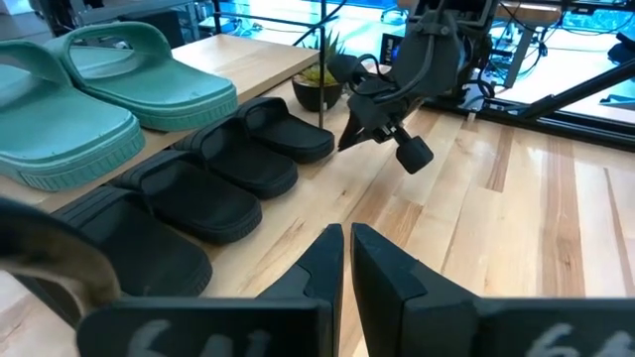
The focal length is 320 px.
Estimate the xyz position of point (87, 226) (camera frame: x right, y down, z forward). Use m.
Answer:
(-0.248, 0.048, 0.341)

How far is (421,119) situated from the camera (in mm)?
617

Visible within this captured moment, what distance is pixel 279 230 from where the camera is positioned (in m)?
0.39

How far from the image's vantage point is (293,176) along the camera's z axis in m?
0.44

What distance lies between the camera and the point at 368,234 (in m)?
0.09

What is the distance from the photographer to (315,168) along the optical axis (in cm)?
49.3

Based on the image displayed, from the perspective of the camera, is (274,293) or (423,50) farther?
(423,50)

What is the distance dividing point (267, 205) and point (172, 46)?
3320 millimetres

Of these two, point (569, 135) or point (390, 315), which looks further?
point (569, 135)

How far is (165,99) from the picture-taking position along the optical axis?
270 mm

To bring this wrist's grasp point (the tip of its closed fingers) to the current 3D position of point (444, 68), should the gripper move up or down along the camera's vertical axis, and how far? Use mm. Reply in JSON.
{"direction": "up", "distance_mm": 125}

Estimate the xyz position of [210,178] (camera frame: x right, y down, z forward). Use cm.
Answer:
(-14.5, -0.5, 42.8)

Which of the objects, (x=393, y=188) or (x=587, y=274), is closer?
(x=587, y=274)

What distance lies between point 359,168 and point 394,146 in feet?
0.30

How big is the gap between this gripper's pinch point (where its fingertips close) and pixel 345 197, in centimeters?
33.0

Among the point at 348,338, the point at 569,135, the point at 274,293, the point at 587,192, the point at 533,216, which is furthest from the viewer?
the point at 569,135

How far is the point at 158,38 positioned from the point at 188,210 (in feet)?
0.63

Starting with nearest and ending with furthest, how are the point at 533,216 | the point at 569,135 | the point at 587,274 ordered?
the point at 587,274, the point at 533,216, the point at 569,135

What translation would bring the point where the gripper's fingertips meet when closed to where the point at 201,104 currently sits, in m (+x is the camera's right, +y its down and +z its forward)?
(-0.107, -0.082, 0.154)

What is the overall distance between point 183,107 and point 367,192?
271mm

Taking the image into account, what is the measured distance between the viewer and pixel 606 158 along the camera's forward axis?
1.690 ft

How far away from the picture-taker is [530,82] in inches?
95.15

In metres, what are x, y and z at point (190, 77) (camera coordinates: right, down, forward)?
(-0.129, -0.103, 0.319)

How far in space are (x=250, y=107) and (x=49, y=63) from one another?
0.906ft

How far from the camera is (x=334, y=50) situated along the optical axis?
1.979 ft

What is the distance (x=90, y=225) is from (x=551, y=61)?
348.4cm

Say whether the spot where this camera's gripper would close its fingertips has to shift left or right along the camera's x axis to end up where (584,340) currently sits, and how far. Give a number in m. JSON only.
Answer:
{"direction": "right", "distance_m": 0.020}
